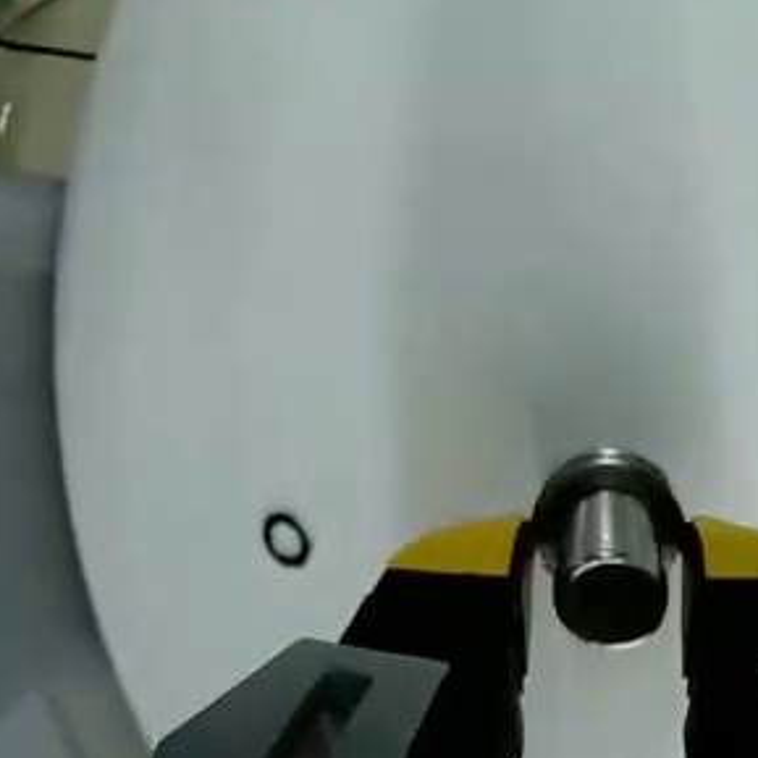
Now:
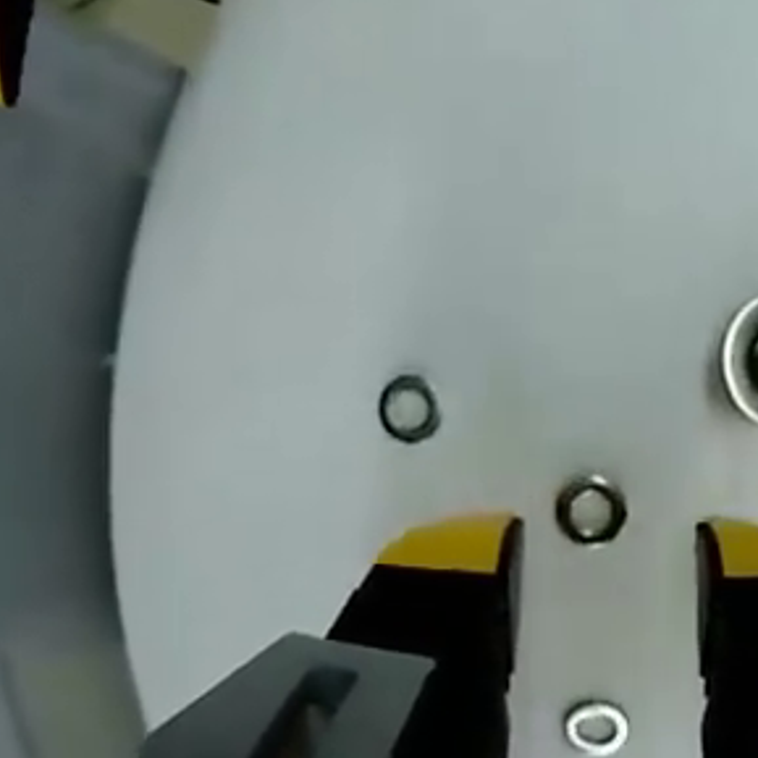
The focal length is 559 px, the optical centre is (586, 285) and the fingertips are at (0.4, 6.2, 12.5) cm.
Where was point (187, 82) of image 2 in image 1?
[69, 189]
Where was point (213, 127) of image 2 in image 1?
[105, 224]
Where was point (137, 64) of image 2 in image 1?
[16, 189]
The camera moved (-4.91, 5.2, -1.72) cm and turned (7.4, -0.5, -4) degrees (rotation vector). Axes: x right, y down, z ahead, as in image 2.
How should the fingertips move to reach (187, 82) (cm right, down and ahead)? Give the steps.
Same point in image 1: (69, 189)
Lens distortion: large, but it mostly cancels out here
With the camera's turn undone = (69, 189) rotated by (-7.4, 0.5, 4) degrees = (92, 228)
Shift in y = 228 - 82 = 146 px
Pixels from centre = 228 - 285 = -57 px
Depth = (focal length * move down - pixels from centre * move ahead) / shift = (559 * 5.2 - (-57) * (-1.72)) / 146 = (2906.8 - 98.04) / 146 = 2808.76 / 146 = 19.2 cm
Right of the camera: about -18.0 cm
Down from the camera: about -9.1 cm
From the fingertips = (right, down, depth) - fingertips = (-18.0, -9.1, 19.2) - (0.4, 6.2, 12.5) = (-18.4, -15.3, 6.7) cm
Between the fingers? no
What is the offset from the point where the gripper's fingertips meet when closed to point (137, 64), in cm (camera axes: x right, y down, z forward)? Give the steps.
Same point in image 1: (16, 189)
Lens distortion: large, but it mostly cancels out here
With the camera's turn undone = (16, 189) rotated by (-7.4, 0.5, 4) degrees = (41, 224)
Shift in y = 224 - 64 = 160 px
Pixels from centre = 224 - 285 = -61 px
Depth = (focal length * move down - pixels from centre * move ahead) / shift = (559 * 5.2 - (-61) * (-1.72)) / 160 = (2906.8 - 104.92) / 160 = 2801.88 / 160 = 17.5 cm
Right of the camera: about -20.2 cm
Down from the camera: about -9.9 cm
From the fingertips = (right, down, depth) - fingertips = (-20.2, -9.9, 17.5) - (0.4, 6.2, 12.5) = (-20.6, -16.1, 5.0) cm
Between the fingers? no
